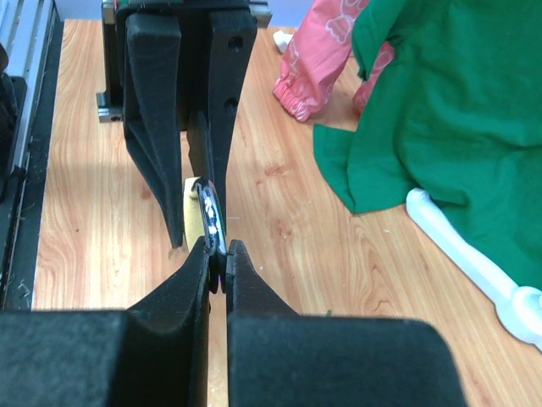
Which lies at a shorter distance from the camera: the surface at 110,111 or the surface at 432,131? That would be the surface at 110,111.
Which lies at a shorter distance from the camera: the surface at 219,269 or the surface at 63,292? That would be the surface at 219,269.
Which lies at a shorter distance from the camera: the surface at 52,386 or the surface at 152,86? That would be the surface at 52,386.
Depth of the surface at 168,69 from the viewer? Maybe 15.4 cm.
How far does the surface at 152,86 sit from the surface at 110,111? About 6.8 cm, straight-line.
